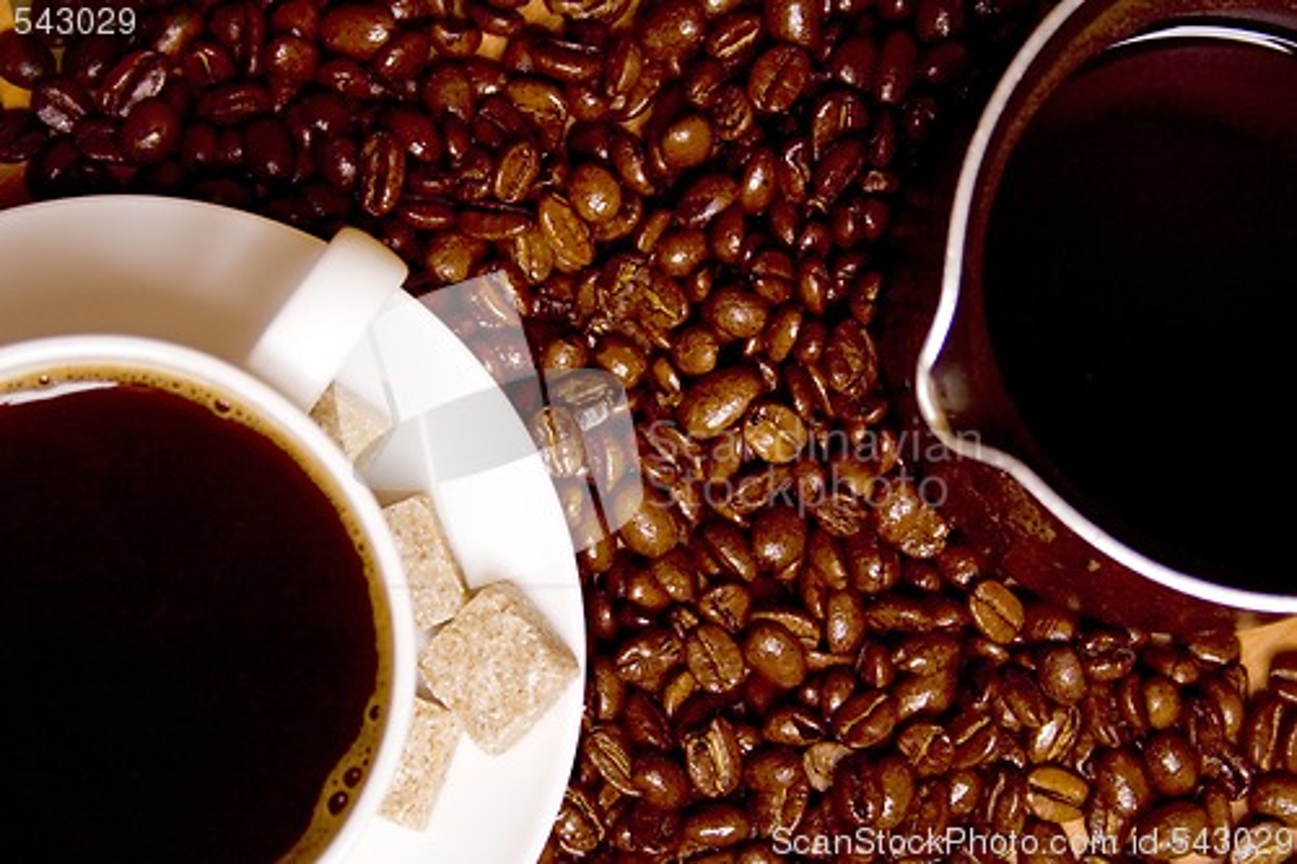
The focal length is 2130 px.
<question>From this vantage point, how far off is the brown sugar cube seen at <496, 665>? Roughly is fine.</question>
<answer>About 11 in</answer>
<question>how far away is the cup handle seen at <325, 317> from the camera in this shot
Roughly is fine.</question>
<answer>About 10 in</answer>
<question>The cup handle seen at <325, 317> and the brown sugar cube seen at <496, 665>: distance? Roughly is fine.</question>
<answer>About 2 in</answer>
